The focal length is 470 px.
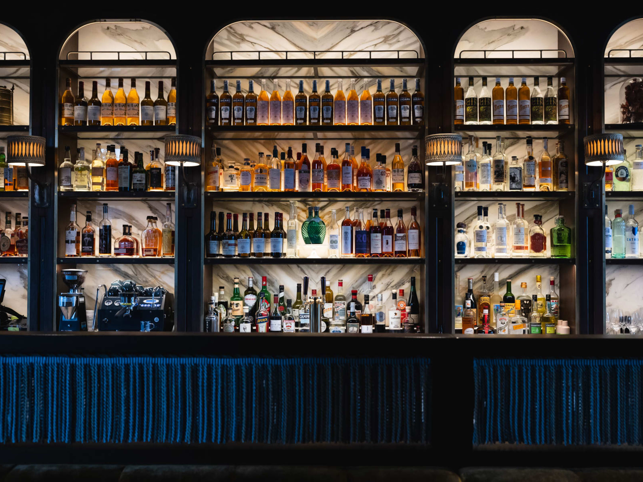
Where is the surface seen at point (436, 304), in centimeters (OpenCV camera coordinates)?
(65, 36, 269)

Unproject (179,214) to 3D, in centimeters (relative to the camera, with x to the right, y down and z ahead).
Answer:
(-82, -15, 272)

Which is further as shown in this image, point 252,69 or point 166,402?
point 252,69

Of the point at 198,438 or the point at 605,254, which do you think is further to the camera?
the point at 605,254

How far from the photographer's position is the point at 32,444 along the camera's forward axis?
3.91ft

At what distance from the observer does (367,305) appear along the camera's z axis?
295 centimetres

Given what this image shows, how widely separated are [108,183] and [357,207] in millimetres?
1536

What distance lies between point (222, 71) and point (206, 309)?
1.46 m

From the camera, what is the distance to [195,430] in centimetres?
119

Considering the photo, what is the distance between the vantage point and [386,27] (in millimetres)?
3115

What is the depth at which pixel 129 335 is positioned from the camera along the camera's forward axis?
4.00 feet

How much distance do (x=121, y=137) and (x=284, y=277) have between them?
139cm

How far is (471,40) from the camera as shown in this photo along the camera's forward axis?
3.12 metres

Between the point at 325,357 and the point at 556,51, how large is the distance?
9.33 feet

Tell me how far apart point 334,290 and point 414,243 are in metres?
0.63

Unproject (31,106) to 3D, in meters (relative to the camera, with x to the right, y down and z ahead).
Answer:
(-1.68, -0.78, 2.74)

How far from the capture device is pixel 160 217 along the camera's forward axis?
10.2 feet

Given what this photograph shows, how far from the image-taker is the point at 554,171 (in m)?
2.82

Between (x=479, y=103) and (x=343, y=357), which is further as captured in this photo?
(x=479, y=103)

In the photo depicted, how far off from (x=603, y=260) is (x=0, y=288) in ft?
11.4

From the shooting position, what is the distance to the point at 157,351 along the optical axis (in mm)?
1213
